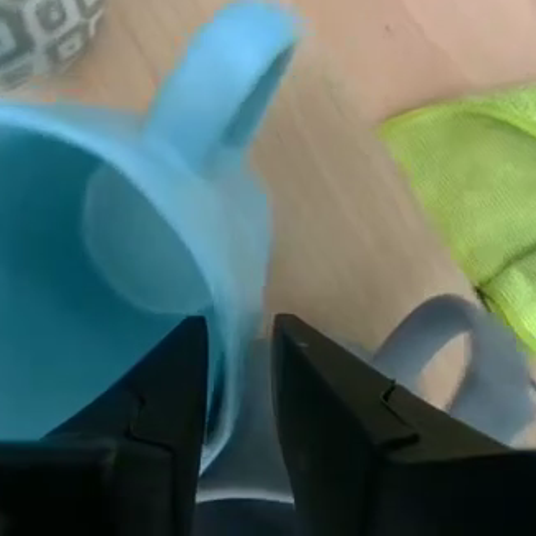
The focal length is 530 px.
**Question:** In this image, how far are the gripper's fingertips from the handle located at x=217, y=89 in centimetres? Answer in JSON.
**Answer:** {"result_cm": 4.9}

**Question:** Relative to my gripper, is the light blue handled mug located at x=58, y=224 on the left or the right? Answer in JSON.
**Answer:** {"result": "left"}

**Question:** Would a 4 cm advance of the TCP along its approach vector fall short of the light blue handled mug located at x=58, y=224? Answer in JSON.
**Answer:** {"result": true}

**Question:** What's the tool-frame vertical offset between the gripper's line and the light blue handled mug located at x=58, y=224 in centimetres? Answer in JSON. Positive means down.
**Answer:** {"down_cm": -0.7}

